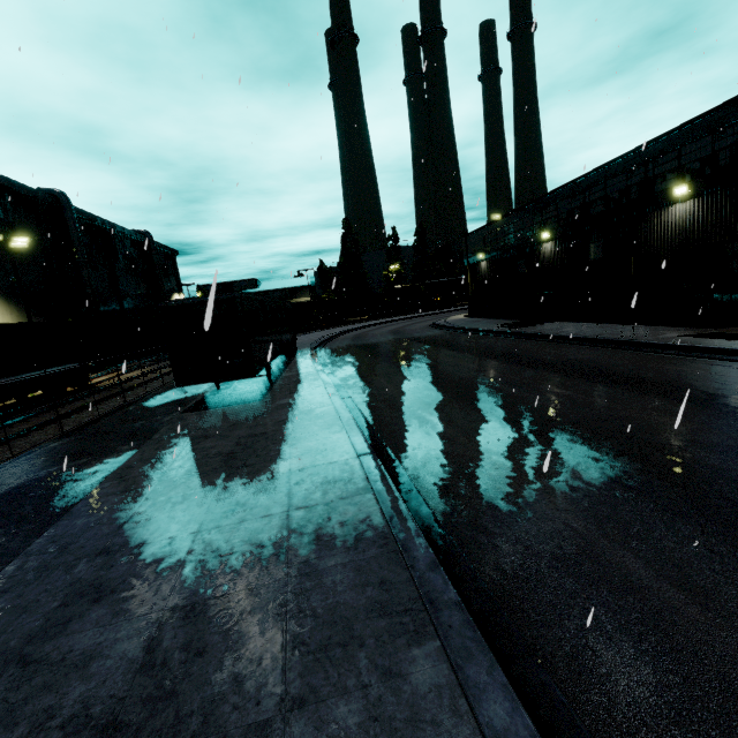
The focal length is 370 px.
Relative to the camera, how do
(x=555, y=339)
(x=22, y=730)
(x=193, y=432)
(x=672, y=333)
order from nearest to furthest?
(x=22, y=730) → (x=193, y=432) → (x=672, y=333) → (x=555, y=339)

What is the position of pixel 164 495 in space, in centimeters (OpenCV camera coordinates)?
(-356, 220, 642)

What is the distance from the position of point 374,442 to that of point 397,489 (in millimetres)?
2193

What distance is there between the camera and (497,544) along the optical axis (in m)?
4.44

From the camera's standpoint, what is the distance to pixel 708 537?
409cm

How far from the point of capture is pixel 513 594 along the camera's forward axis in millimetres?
3697

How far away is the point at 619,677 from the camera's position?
2814 millimetres

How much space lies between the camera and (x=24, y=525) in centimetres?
692

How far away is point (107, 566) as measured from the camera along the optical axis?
4.62 meters

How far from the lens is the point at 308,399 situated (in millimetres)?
11961

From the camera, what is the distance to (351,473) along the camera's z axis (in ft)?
20.6

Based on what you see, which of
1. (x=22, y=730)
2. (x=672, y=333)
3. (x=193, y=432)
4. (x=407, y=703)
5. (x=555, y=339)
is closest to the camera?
(x=407, y=703)

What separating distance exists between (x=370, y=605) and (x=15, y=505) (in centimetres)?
818

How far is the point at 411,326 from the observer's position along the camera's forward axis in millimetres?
38906

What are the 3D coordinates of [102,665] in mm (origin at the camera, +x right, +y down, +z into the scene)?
(-2333, 2595, 3225)

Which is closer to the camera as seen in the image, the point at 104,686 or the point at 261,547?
the point at 104,686

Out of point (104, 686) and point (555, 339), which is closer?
point (104, 686)

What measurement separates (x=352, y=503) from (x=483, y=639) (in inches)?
103

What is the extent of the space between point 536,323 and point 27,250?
129 ft

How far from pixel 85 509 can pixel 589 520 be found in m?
7.81

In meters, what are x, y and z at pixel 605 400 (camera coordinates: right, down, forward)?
(5.42, 0.73, 8.45)

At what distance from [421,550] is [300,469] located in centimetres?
318

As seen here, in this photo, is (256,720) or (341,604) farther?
(341,604)
